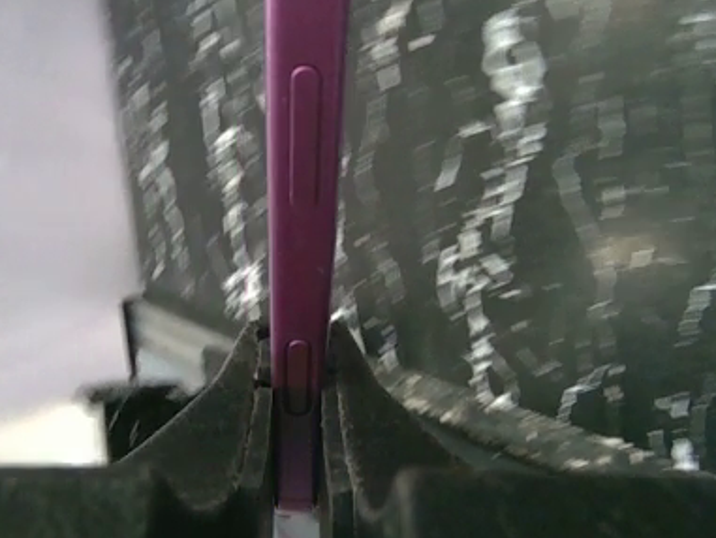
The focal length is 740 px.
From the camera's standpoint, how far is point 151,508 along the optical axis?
0.128 feet

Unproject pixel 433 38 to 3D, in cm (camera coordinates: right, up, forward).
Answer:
(3.9, 12.1, 38.7)

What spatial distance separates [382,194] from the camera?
1.466 feet

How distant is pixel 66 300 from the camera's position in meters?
0.812

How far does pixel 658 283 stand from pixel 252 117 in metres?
0.329

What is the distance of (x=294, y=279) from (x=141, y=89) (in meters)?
0.656

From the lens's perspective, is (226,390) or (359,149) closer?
(226,390)

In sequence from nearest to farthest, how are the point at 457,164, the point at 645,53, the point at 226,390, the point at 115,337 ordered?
the point at 226,390 < the point at 645,53 < the point at 457,164 < the point at 115,337

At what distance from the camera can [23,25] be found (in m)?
0.743

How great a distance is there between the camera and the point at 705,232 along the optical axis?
0.296 metres

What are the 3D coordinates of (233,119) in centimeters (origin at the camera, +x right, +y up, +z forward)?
(-9.8, 11.7, 56.9)

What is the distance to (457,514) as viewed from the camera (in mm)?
35

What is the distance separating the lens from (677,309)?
0.312m

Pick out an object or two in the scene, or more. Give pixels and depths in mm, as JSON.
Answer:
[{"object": "phone", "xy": [312, 68], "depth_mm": 80}]

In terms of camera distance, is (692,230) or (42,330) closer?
(692,230)

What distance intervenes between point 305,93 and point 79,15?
2.616ft

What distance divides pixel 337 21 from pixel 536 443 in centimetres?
35.2

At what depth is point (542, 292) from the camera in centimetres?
36.6
